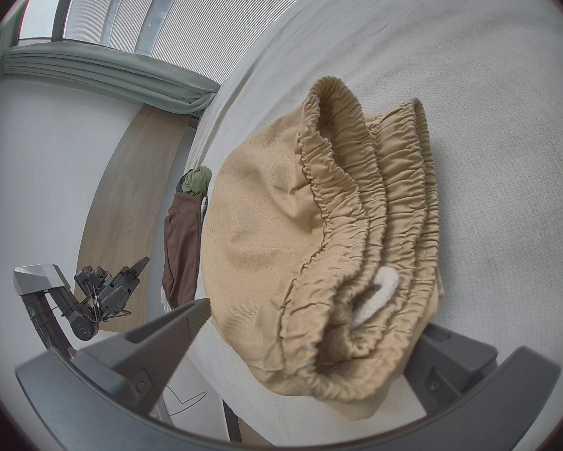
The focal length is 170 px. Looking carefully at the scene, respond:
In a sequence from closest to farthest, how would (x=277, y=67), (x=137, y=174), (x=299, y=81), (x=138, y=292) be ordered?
(x=299, y=81), (x=277, y=67), (x=138, y=292), (x=137, y=174)

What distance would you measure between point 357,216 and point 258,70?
52.0 cm

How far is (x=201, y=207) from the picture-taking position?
40.8cm

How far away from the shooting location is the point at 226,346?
21.3 centimetres

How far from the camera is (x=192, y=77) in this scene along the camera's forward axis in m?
0.841

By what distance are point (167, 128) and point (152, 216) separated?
65.5 cm

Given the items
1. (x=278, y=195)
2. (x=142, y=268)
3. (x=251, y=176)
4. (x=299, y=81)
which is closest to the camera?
(x=278, y=195)

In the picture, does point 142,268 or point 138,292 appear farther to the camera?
point 138,292

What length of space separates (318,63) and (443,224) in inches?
9.51

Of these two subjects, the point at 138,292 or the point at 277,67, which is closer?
the point at 277,67

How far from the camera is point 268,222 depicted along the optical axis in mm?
138

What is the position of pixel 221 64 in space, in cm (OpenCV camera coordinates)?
(-43.0, -109.9, 84.7)

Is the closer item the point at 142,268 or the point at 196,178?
the point at 142,268

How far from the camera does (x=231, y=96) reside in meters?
0.462

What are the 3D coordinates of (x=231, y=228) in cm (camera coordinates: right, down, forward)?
(-4.6, 0.3, 15.2)

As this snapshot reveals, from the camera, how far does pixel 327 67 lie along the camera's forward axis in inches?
6.07

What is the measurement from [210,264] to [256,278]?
0.059 metres

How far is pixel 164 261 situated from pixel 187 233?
0.599 m

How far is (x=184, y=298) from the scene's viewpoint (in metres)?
0.370

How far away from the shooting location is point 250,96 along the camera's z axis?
0.340 metres

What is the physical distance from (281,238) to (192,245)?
0.357 m

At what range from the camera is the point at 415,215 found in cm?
7.4

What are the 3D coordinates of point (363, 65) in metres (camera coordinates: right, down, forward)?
(0.080, -0.157, 0.116)
